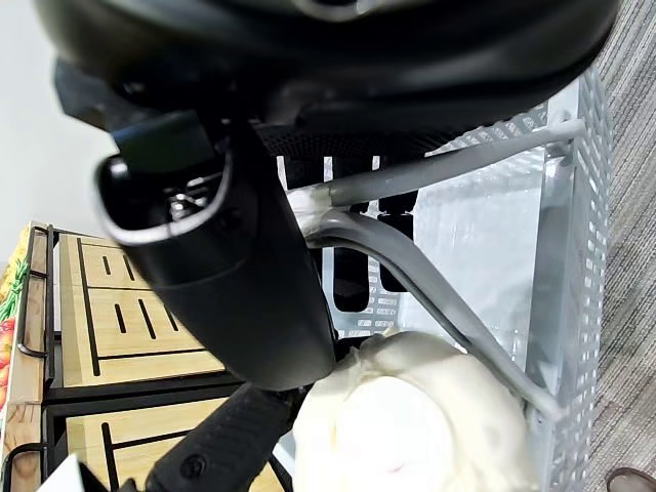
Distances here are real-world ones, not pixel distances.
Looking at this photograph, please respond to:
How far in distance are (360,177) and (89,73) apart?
7.0 cm

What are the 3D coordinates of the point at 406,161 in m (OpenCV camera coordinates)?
(0.024, -0.029, 0.096)

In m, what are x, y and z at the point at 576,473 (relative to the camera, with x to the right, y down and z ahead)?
(0.149, 0.131, 0.183)

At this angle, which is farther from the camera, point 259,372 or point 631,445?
point 631,445

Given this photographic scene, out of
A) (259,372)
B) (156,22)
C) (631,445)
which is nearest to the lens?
(156,22)

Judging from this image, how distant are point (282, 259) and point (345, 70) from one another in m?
0.036

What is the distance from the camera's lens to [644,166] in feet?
1.702

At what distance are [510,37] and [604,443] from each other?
2.345 ft

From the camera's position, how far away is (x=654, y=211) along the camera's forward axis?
0.503 metres

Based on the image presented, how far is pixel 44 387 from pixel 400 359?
109.6 centimetres

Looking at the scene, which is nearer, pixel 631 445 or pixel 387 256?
pixel 387 256

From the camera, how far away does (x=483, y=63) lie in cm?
4.9

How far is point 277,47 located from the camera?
0.043 m

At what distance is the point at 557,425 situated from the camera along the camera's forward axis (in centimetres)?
15.8

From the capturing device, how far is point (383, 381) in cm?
9.6

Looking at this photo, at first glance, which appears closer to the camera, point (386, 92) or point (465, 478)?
point (386, 92)

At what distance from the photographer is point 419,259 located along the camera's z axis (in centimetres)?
10.9

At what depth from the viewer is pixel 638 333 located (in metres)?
0.497

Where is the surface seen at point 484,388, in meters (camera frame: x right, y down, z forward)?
(0.050, 0.043, 0.100)

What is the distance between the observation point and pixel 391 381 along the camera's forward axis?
96mm

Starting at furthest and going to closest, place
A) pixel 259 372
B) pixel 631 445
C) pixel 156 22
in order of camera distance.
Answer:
1. pixel 631 445
2. pixel 259 372
3. pixel 156 22

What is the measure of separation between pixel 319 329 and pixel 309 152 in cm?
4.7

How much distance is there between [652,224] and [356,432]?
2.212 ft
